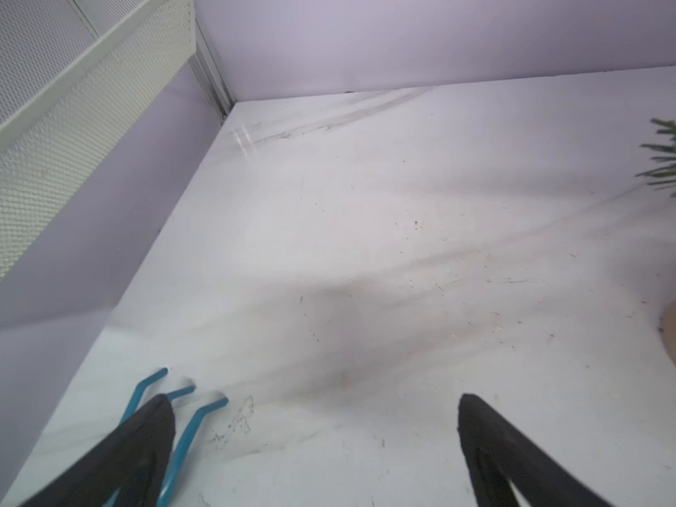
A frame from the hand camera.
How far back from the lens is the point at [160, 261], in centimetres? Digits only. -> 31.2
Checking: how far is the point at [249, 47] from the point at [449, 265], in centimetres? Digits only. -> 41.8
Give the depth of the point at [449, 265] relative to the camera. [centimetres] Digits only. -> 25.2
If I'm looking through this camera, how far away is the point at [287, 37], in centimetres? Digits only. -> 40.1
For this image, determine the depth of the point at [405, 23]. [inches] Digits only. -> 14.4
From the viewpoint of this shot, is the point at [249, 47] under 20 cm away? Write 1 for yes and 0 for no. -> 0
